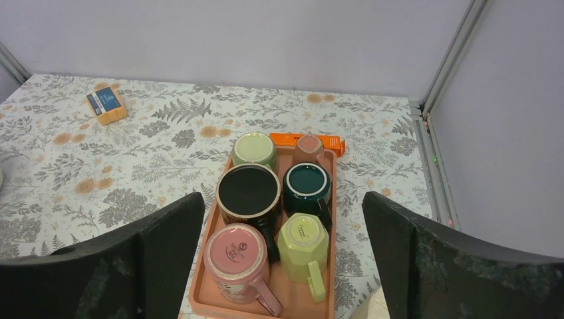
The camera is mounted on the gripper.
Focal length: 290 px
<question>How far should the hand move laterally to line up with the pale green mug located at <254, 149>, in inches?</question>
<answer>Left 2.2 inches.</answer>
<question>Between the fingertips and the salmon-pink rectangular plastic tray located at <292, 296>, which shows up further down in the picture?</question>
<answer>The salmon-pink rectangular plastic tray located at <292, 296>.</answer>
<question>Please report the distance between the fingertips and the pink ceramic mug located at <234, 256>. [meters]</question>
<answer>About 0.269 meters.</answer>
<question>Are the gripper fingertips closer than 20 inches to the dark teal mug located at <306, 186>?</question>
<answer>Yes.</answer>
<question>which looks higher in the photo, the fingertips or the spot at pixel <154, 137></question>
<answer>The spot at pixel <154, 137>.</answer>
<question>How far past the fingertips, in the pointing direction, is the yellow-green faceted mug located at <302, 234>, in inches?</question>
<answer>About 4.0 inches.</answer>
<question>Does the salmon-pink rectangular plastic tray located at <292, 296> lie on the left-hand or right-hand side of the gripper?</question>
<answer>Right.</answer>
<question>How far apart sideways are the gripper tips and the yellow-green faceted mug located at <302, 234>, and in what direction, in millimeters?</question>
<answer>Right 26 millimeters.</answer>
